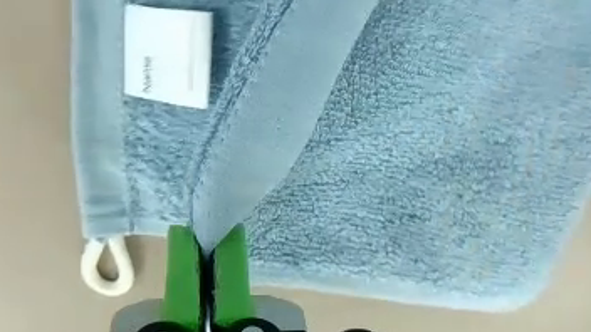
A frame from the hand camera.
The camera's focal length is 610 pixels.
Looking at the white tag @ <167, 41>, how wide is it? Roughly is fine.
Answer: About 3 cm, judging by the image.
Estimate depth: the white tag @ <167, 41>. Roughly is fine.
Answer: That's 20 cm.
